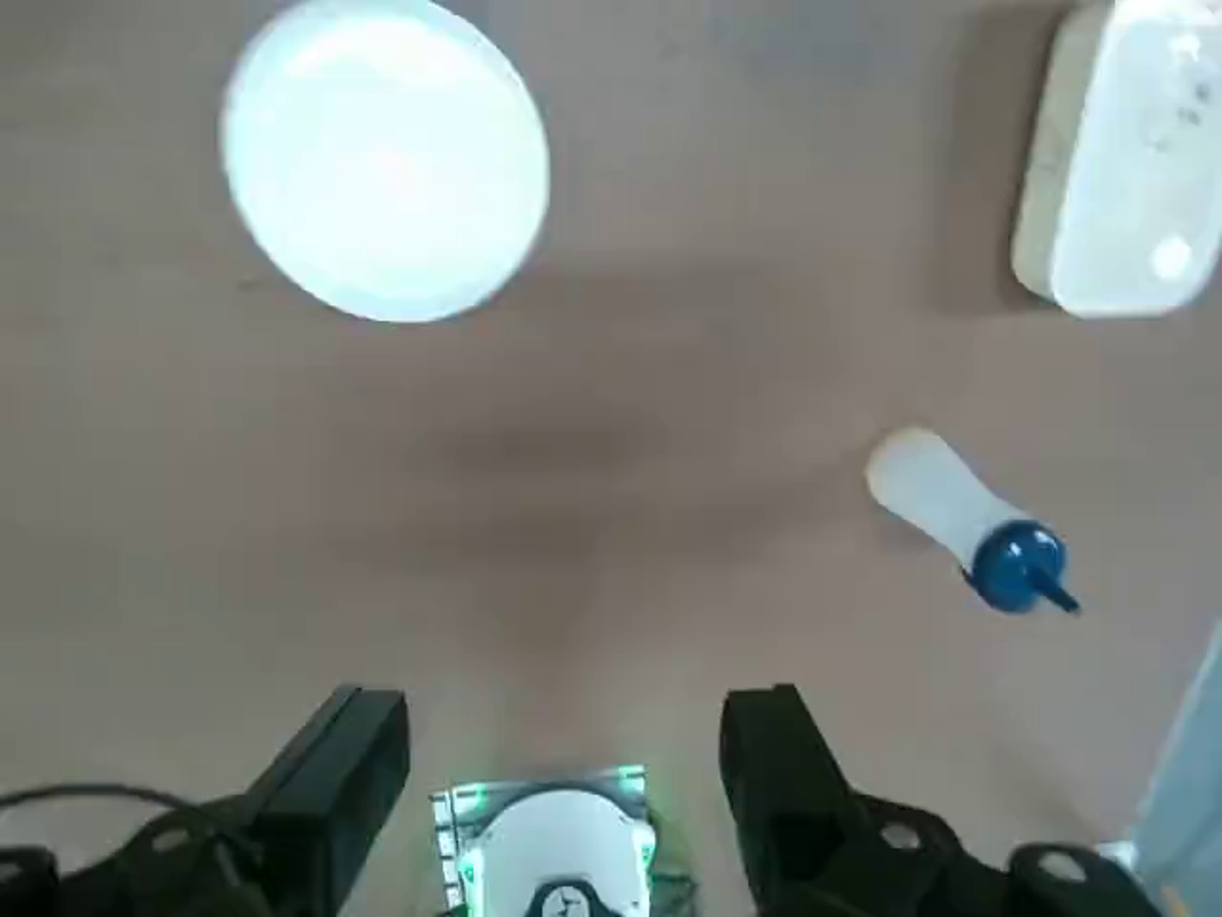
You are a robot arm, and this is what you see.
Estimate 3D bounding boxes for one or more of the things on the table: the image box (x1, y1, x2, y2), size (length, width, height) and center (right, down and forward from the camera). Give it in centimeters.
- white bottle with blue cap: [867, 428, 1079, 613], [5.5, 5.4, 16.8], [23.9, 3.6, 51.6] cm
- white plastic container: [867, 428, 1029, 569], [6.3, 2.6, 12.7], [23.0, 1.8, 52.9] cm

